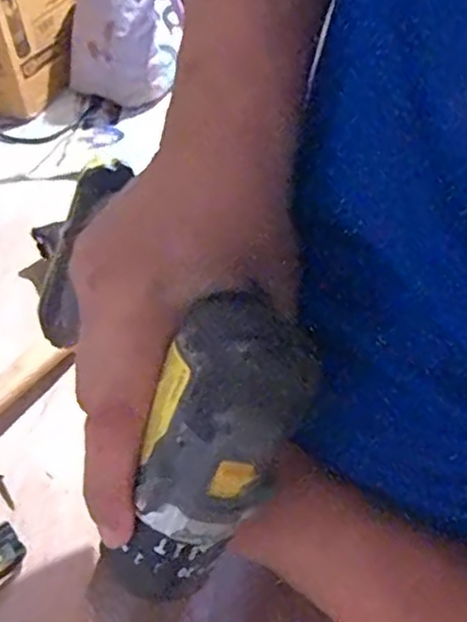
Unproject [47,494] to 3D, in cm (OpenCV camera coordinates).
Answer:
(-13.7, 13.7, 49.2)

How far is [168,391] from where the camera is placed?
0.783 feet

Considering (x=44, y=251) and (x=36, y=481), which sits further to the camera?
(x=44, y=251)

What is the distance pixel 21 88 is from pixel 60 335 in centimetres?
60.5

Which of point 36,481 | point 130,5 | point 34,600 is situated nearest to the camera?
point 34,600

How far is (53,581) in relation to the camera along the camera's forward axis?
44.1 centimetres

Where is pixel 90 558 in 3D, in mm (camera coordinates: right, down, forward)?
(-98, 172, 454)

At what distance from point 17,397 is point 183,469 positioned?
1.120 feet

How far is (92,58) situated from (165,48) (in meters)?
0.096

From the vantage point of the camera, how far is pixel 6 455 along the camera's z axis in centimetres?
51.7

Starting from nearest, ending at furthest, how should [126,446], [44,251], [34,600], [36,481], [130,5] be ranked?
[126,446] < [34,600] < [36,481] < [44,251] < [130,5]

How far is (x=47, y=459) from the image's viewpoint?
51.2cm

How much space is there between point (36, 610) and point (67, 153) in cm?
57.3

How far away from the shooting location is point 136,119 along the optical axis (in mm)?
894

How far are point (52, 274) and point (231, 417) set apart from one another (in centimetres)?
21.0

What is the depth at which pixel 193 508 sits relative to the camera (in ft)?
0.786

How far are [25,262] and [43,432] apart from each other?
23.1 cm

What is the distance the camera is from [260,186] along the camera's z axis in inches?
11.76

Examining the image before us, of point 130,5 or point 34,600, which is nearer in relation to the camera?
point 34,600

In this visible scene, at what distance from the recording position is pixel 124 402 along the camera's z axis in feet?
0.833

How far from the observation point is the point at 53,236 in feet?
2.203

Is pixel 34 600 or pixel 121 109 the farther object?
pixel 121 109

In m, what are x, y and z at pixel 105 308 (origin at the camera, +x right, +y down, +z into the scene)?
(-0.049, 0.000, 0.261)
